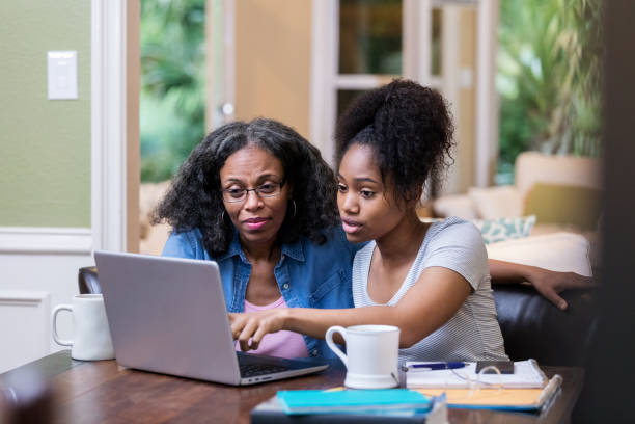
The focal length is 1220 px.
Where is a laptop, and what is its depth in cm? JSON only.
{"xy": [180, 322], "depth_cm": 210.0}
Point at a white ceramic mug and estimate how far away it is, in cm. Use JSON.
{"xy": [368, 354], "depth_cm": 195.4}
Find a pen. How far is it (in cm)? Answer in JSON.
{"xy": [435, 366], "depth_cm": 212.2}
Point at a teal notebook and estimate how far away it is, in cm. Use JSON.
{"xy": [352, 400], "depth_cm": 173.5}
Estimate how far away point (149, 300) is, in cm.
213.1
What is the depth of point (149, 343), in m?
2.176
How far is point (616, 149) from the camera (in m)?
0.976
